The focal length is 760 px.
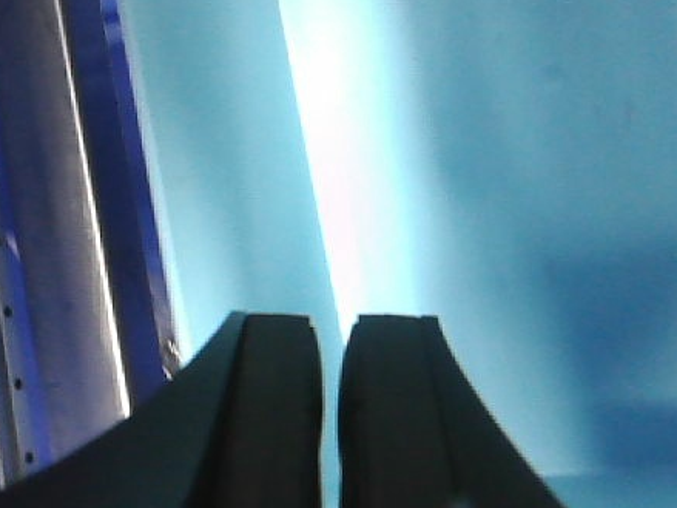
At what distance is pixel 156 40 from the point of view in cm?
18.1

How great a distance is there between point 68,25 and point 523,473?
0.265 meters

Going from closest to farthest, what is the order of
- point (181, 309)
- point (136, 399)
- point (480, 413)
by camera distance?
point (480, 413), point (181, 309), point (136, 399)

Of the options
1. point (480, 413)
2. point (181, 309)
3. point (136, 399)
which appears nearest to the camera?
point (480, 413)

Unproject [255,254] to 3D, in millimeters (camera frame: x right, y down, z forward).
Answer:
(-22, 0, 198)

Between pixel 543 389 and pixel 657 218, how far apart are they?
0.195 feet

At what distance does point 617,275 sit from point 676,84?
0.187 feet

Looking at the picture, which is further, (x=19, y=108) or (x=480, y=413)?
(x=19, y=108)

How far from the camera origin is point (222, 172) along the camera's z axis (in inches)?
7.43

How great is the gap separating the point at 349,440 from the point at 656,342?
0.160 meters

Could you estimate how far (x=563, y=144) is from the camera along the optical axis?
22.5 cm

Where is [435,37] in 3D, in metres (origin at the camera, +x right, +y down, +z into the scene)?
(0.030, -0.066, 0.230)

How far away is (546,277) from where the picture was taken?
22.7 cm

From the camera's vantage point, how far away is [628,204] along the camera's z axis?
22.3 centimetres

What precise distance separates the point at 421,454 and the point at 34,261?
0.243 m

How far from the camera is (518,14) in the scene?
0.226 m

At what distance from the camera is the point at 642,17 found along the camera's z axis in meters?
0.219

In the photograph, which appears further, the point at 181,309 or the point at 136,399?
the point at 136,399

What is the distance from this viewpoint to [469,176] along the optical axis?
0.756 ft

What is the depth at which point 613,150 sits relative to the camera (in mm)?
223

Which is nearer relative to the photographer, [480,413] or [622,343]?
[480,413]

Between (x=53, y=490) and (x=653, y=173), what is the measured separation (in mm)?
195

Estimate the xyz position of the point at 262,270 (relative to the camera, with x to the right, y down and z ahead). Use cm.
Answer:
(-2.0, 0.4, 19.8)
